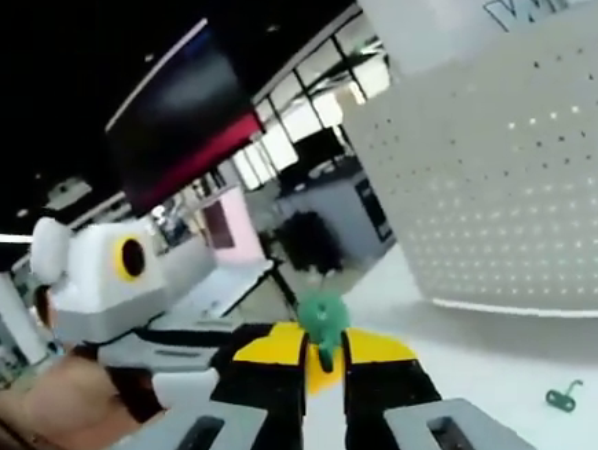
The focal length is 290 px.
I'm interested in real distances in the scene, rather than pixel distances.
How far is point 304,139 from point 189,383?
308.1 cm

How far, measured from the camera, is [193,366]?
0.390ft

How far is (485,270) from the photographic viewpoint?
35.5 centimetres

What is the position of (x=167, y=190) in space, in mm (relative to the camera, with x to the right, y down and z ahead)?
(-400, -95, 815)

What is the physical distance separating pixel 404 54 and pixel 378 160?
252.9cm

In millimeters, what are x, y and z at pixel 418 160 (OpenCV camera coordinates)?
(157, -83, 353)

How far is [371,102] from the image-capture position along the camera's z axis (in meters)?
0.359

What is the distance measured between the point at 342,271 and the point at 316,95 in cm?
299.1

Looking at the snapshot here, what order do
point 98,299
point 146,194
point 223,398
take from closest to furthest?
1. point 223,398
2. point 98,299
3. point 146,194

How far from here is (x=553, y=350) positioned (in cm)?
24.1

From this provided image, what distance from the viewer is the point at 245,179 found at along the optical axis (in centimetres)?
595.9

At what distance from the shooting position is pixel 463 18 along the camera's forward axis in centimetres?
180.9

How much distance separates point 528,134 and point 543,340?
0.274m

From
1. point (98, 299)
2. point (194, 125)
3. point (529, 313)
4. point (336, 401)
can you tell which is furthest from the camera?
point (194, 125)

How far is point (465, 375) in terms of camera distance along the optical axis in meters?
0.312

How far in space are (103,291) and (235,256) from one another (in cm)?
79.7

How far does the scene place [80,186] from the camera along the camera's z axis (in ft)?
13.711

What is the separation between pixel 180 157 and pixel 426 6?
2465 millimetres

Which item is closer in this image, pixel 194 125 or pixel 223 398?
pixel 223 398

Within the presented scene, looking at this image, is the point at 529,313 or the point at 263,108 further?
the point at 263,108

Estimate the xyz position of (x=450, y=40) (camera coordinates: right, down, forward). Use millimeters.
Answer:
(1266, -1546, 1862)

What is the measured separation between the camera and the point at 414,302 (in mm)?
526

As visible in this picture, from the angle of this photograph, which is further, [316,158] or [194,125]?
[316,158]
